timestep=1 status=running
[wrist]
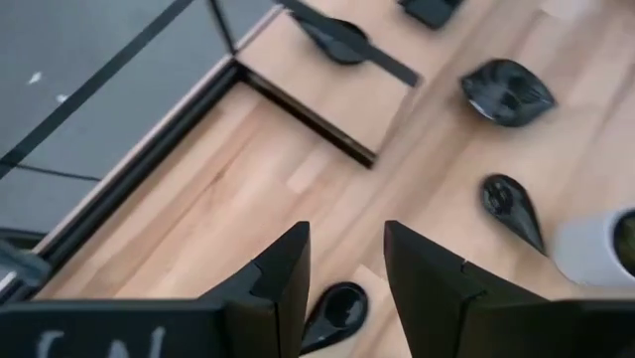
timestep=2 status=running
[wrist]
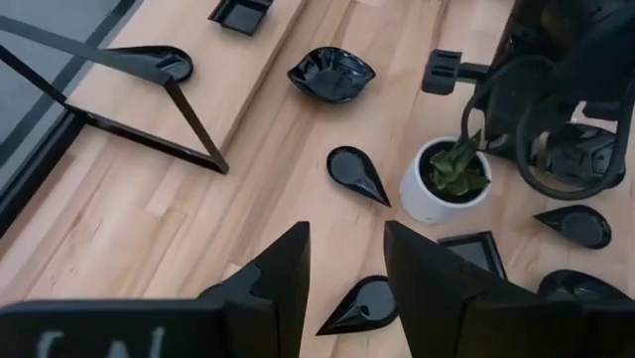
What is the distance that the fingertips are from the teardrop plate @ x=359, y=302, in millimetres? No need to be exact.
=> 243 millimeters
